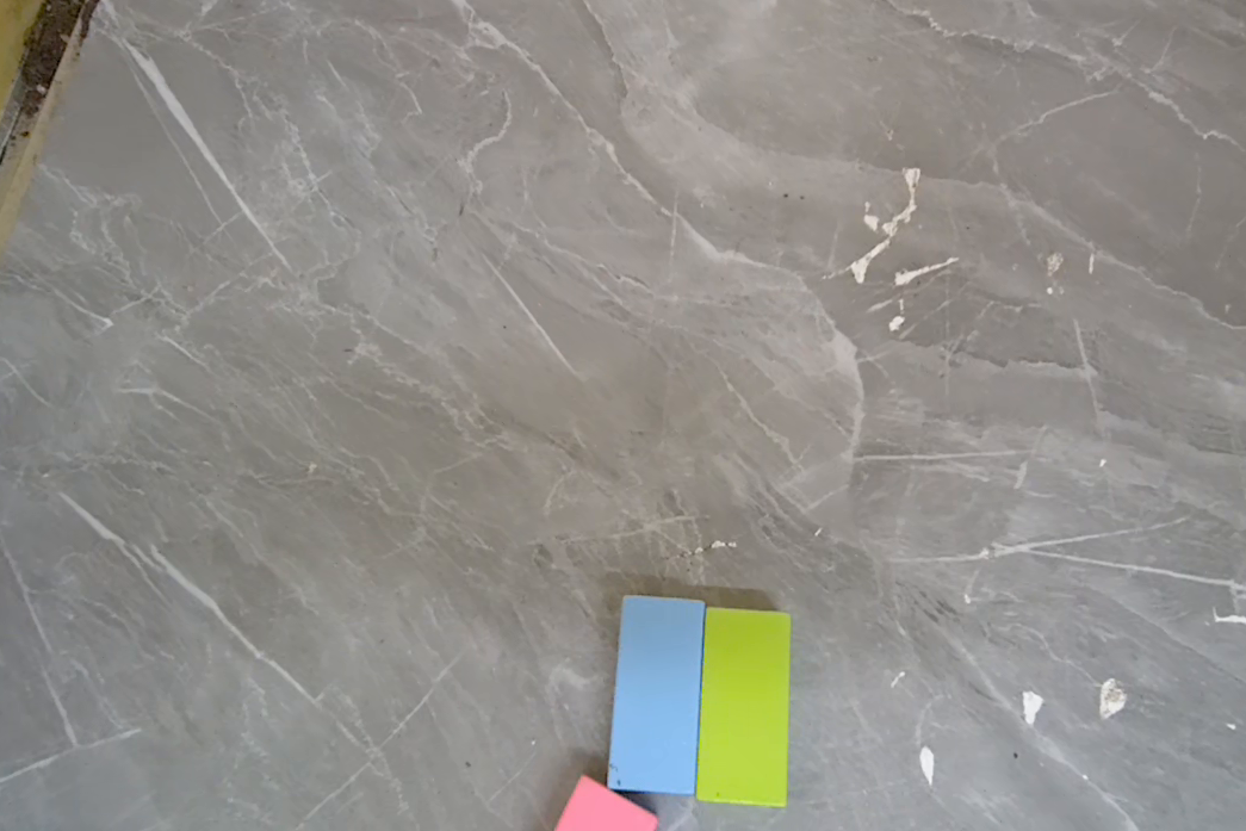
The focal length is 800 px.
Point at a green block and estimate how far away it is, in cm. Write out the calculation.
Position in the image: (749, 640)
Endpoints: (700, 704), (788, 709)
Apparent size = √((788 - 700)² + (709 - 704)²) = 88 px
Actual size ≈ 3.0 cm
Distance from the camera = focal length · actual size / apparent size = 800 · 3.0 / 88 = 27.3 cm
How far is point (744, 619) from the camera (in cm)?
27.7
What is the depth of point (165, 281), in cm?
32.0
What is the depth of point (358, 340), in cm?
31.7
